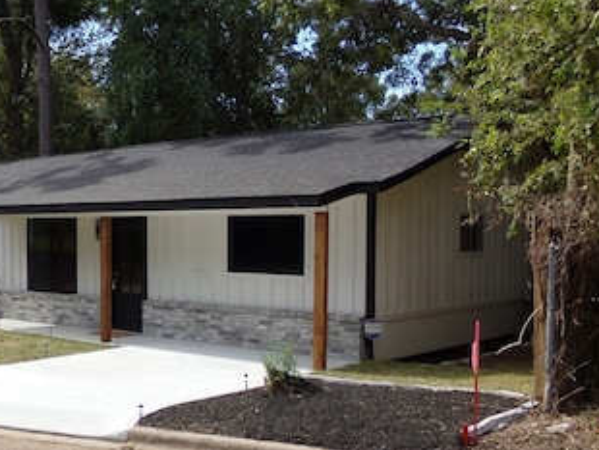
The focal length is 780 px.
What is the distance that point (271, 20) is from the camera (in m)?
24.5

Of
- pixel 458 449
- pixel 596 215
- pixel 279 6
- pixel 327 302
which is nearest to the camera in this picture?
pixel 458 449

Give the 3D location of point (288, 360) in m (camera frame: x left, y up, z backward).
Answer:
(0.12, -1.37, -7.88)

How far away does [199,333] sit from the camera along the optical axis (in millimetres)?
12774

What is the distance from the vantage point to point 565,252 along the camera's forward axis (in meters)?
7.51

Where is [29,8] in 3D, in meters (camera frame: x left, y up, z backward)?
(10.76, 8.68, -30.27)

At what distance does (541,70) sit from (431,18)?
10.7 metres

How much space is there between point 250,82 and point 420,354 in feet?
51.3

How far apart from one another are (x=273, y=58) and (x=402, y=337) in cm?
1584

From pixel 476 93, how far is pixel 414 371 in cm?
348

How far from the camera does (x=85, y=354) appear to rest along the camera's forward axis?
11383mm

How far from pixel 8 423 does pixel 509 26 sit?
6400mm

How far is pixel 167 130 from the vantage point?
81.4 ft

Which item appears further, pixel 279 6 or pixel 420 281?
pixel 279 6

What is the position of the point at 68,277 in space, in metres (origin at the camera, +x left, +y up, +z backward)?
(4.59, -1.03, -14.97)

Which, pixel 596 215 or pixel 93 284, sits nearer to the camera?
pixel 596 215

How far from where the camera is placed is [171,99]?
24772mm

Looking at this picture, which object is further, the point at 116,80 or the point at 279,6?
the point at 116,80

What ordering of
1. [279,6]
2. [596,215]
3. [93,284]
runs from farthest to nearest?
[279,6]
[93,284]
[596,215]

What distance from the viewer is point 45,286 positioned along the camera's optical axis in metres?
15.3

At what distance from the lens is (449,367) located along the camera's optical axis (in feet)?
35.1

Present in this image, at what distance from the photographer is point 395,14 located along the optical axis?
17996mm

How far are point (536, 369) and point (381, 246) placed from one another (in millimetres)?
3643
